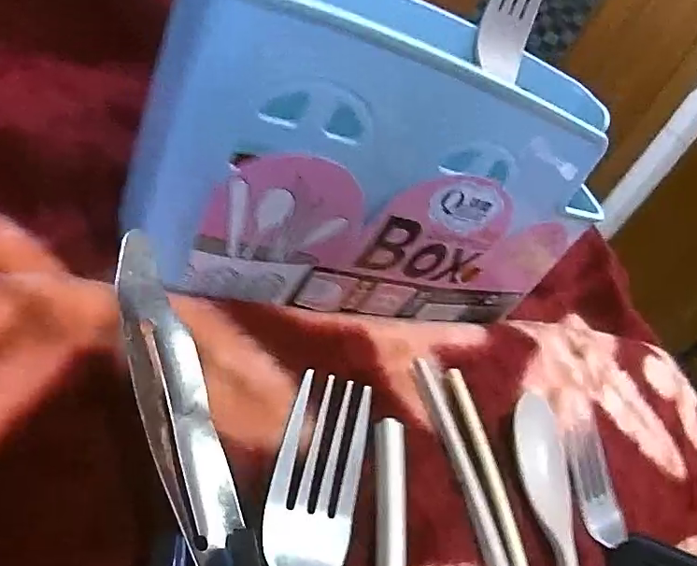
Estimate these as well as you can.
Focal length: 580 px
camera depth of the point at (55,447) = 12.8 cm.
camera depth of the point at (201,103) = 14.9 cm.
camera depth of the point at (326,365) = 19.4 cm.
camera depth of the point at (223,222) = 17.5 cm.
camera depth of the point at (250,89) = 14.7 cm.
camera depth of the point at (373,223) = 19.1 cm.
